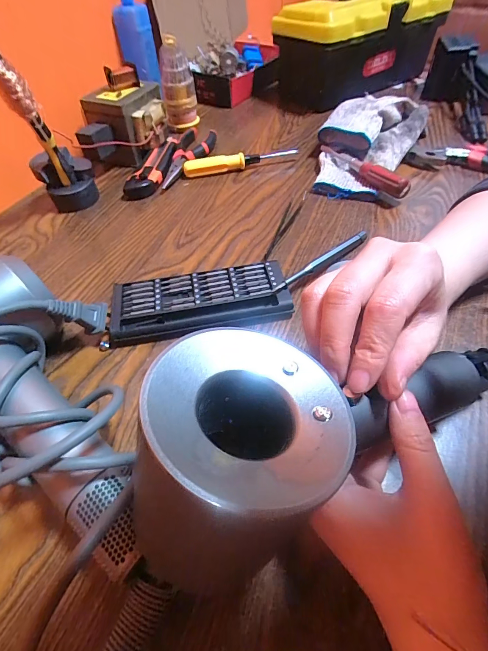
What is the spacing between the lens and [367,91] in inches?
23.12

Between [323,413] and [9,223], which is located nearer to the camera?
[323,413]

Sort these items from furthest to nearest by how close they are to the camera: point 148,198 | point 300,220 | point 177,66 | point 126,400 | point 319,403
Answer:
point 177,66 → point 148,198 → point 300,220 → point 126,400 → point 319,403

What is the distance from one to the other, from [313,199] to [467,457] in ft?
1.040

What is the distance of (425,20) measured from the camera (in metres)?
0.532

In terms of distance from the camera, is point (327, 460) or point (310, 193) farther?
point (310, 193)

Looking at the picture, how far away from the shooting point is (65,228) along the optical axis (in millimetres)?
389

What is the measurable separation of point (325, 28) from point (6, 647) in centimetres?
68.8

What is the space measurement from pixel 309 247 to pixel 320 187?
0.106 m

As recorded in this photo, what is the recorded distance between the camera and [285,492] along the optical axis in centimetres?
9.7

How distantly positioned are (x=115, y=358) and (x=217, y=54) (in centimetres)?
60.8

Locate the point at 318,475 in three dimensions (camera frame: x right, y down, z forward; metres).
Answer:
(0.023, 0.047, 0.103)

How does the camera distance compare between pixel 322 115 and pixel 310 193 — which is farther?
pixel 322 115

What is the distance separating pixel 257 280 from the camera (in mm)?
309

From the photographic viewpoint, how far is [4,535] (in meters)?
0.195

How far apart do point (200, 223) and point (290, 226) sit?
105 millimetres

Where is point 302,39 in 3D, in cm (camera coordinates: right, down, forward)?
(8.8, -42.7, 49.6)

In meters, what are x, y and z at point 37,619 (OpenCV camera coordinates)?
(-0.107, 0.152, 0.172)

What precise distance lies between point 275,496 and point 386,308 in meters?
0.094

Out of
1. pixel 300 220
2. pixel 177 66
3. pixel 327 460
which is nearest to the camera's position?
pixel 327 460

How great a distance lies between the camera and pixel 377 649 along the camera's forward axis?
0.161 metres

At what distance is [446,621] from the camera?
0.126 metres

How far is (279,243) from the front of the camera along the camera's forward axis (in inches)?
14.16
